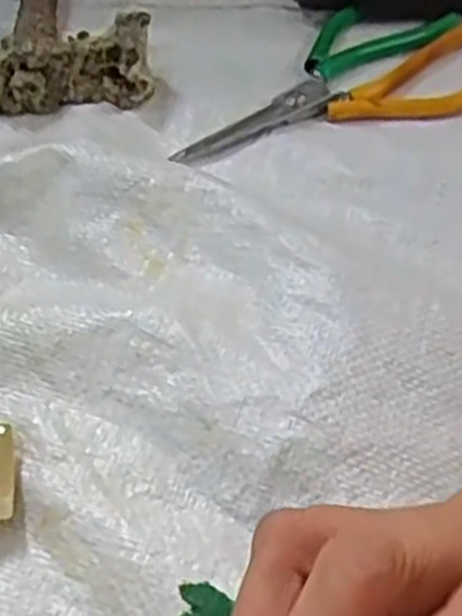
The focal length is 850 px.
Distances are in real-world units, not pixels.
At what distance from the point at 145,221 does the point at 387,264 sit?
0.11 meters

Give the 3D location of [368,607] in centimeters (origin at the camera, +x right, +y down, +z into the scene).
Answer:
(2.7, 5.9, 16.5)

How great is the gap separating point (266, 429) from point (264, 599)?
0.438 ft

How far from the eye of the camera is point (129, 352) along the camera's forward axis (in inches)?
13.74

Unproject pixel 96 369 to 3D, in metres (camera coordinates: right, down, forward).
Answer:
(-0.056, 0.026, 0.348)

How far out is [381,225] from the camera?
1.330ft

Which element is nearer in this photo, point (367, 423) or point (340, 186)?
point (367, 423)

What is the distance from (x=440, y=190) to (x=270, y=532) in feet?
0.86

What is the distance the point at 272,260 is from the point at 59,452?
0.12m

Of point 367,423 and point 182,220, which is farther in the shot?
point 182,220

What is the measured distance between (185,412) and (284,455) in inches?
1.74

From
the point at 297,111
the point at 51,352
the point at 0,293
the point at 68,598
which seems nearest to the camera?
the point at 68,598

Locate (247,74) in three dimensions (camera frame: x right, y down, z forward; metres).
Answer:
(0.009, -0.132, 0.491)

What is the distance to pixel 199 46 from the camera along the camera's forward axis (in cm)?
50.9

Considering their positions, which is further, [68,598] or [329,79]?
[329,79]

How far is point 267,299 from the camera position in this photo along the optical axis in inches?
14.31

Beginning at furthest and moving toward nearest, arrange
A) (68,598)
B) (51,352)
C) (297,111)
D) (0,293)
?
(297,111), (0,293), (51,352), (68,598)

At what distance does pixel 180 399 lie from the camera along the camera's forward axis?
0.34 meters

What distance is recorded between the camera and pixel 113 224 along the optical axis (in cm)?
40.0

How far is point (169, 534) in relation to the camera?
0.993 ft

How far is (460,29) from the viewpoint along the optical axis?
1.625 ft

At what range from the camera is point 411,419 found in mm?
328

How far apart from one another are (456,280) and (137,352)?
14.6 centimetres
